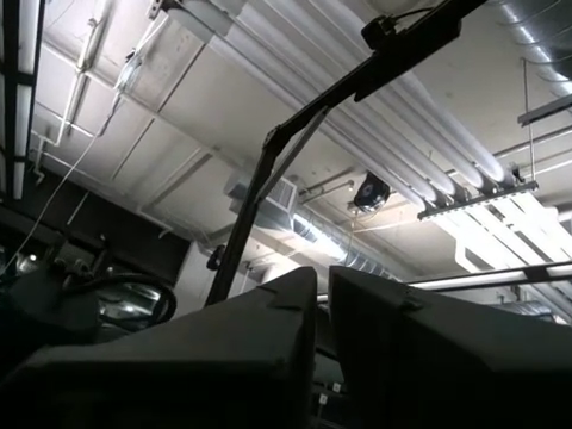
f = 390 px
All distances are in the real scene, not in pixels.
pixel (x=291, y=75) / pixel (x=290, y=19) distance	0.35 m
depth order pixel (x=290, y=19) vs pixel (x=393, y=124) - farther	Pixel (x=393, y=124)
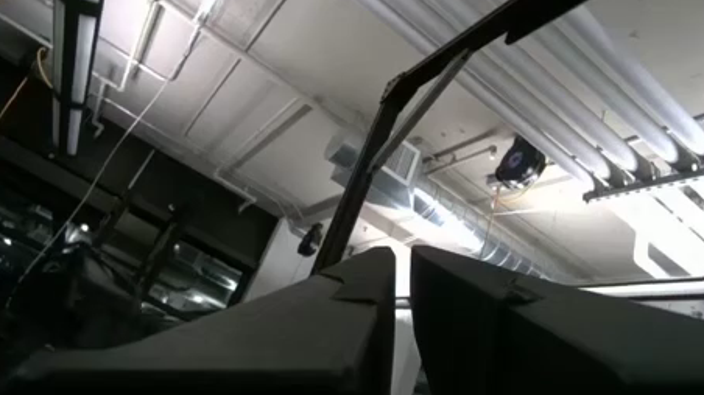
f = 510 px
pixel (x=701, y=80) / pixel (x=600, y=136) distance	0.45 m
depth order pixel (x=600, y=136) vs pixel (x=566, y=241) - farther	Pixel (x=566, y=241)
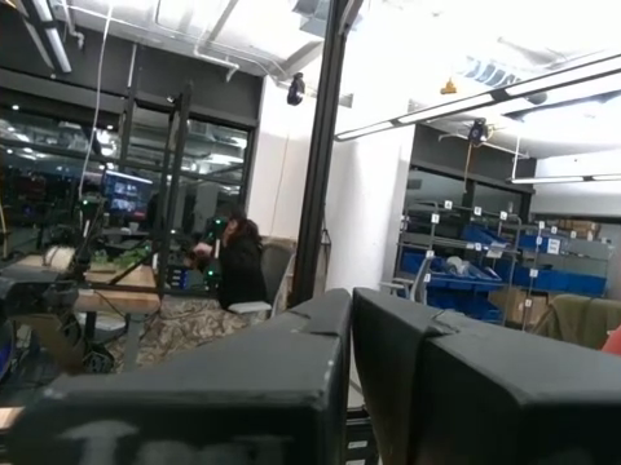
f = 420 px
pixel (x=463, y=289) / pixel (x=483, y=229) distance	0.80 m
